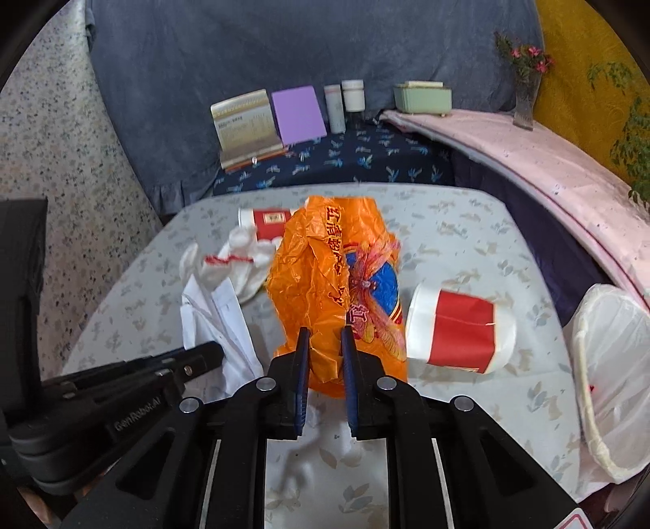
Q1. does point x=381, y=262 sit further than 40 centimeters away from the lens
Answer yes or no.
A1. no

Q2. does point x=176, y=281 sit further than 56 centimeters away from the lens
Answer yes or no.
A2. no

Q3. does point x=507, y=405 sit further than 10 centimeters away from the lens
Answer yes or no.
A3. yes

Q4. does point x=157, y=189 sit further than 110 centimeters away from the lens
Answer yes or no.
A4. no

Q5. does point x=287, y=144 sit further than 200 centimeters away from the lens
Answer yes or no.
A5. no

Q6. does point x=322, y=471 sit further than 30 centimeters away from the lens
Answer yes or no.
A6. no

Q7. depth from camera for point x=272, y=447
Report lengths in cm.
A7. I'd estimate 15.8 centimeters.

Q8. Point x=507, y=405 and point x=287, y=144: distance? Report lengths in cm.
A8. Just about 90.0 centimeters.

